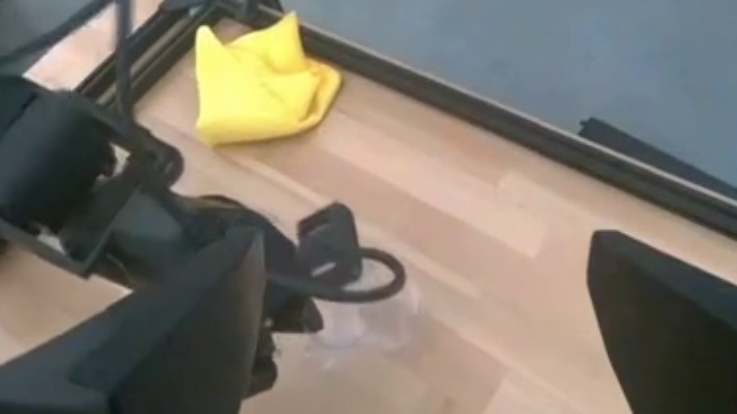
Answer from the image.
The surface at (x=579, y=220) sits 58.3 centimeters from the camera.
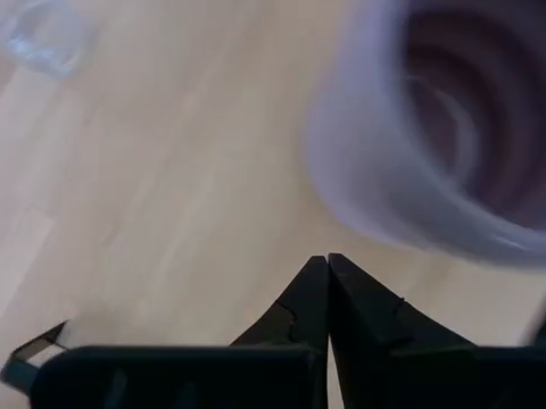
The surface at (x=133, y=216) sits 31.4 centimeters from the camera.
